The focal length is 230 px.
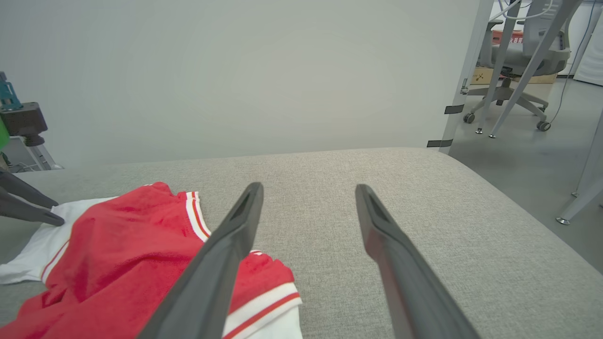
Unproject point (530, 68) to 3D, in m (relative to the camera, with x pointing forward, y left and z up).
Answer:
(1.066, -1.115, 0.490)

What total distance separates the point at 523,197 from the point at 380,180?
98.5 cm

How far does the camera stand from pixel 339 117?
1.956ft

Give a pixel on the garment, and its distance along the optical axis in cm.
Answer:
(109,263), 14.8 cm

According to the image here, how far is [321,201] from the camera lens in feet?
0.993

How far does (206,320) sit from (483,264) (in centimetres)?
26.3

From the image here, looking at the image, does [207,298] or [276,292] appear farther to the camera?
[276,292]

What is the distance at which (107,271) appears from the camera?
0.475 ft

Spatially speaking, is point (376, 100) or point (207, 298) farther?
point (376, 100)

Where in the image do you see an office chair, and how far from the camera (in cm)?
[523,52], 123.6 cm

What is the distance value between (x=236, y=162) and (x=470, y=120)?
66.68 inches

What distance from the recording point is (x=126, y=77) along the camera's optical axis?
0.561m

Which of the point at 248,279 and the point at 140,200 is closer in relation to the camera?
the point at 248,279

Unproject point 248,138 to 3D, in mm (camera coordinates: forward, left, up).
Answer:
(638, 144, 83)

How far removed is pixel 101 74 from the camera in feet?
1.835

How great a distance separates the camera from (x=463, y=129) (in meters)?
1.470

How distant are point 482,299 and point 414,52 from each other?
0.493m

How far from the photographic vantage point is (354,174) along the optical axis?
0.364 meters

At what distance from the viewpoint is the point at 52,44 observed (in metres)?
0.522
